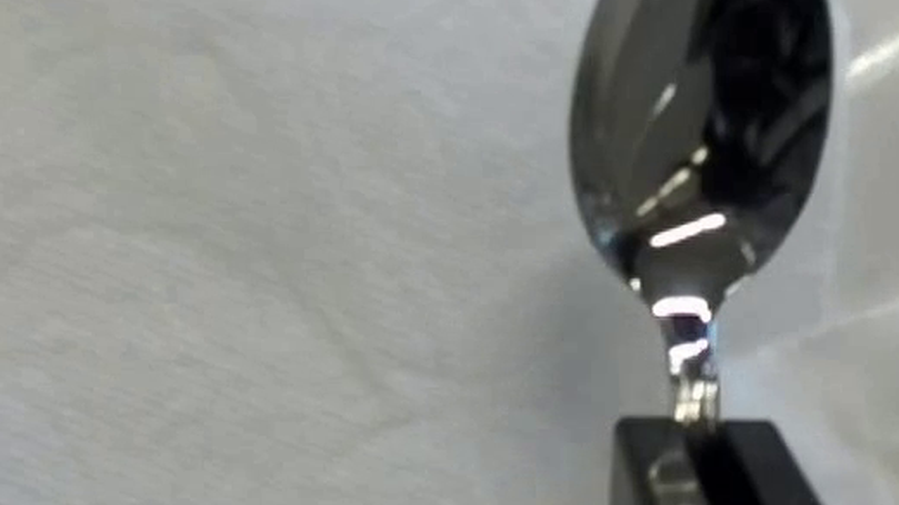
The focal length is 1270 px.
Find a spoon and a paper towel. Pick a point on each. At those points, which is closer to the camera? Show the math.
Spoon: at (709, 59), depth ≈ 15.9 cm
Paper towel: at (127, 12), depth ≈ 19.8 cm
Compare the depths: 15.9 < 19.8
Closer to the camera: spoon
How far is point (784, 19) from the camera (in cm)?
15.8
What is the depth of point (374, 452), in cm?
20.1
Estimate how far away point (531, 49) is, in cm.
20.2
